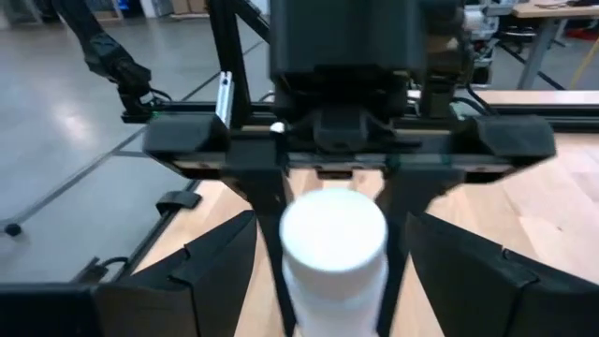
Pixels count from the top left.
- Please estimate the fingertips' distance from the round white cap at (333, 224).
- 0.005 meters
